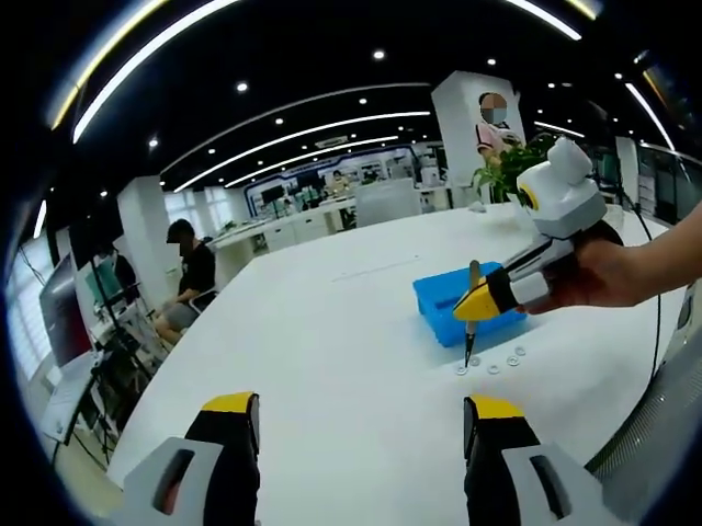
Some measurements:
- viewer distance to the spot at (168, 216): 8 ft
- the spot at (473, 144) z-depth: 7 ft
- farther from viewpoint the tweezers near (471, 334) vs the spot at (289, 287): The spot at (289, 287)
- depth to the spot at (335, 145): 14 ft
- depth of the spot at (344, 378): 1 ft
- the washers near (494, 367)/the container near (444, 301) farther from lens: The container
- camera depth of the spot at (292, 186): 15 ft
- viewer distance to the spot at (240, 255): 10 ft
